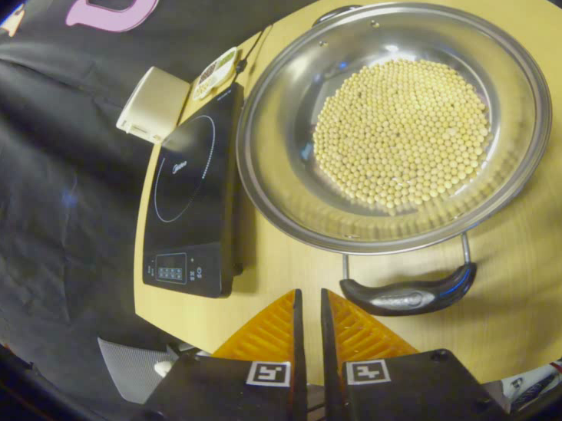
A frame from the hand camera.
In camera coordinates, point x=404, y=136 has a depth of 20.0 centimeters.
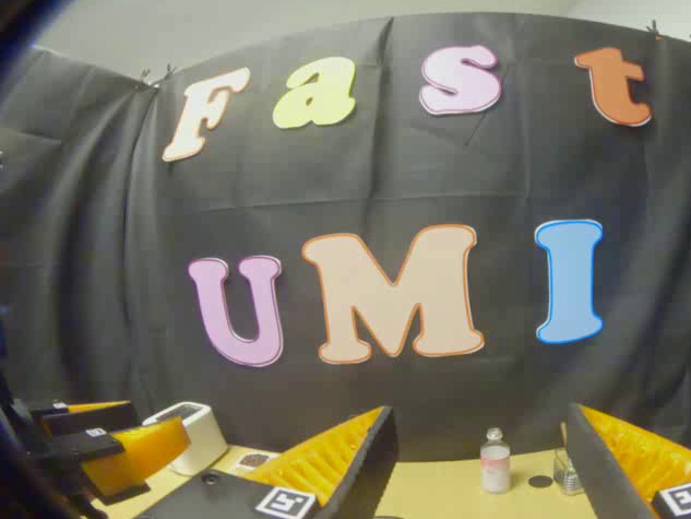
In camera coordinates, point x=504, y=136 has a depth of 62.7 centimeters.
